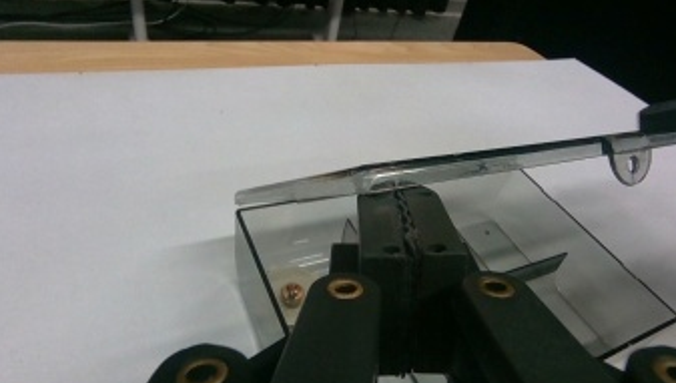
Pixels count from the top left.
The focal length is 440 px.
In this photo, of the spot at pixel (43, 55) and the spot at pixel (390, 3), the one closer to the camera is the spot at pixel (43, 55).
In this image, the depth of the spot at pixel (672, 247) is roughly 31.8cm.
The camera sees the spot at pixel (309, 39) at a depth of 201.9cm.
The depth of the spot at pixel (1, 351) is 17.6cm.
